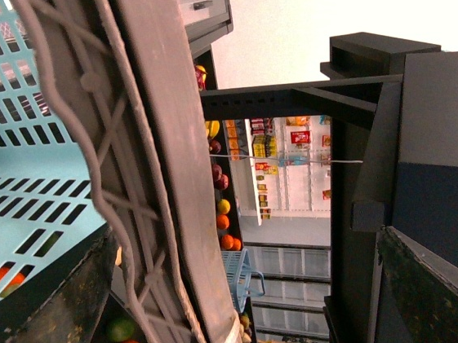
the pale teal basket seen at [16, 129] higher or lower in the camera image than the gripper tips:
higher
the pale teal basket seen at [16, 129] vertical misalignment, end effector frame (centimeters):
down: 5.0
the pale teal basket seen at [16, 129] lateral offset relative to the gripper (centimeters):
left: 19.3
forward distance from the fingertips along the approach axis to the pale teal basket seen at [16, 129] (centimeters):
19.3
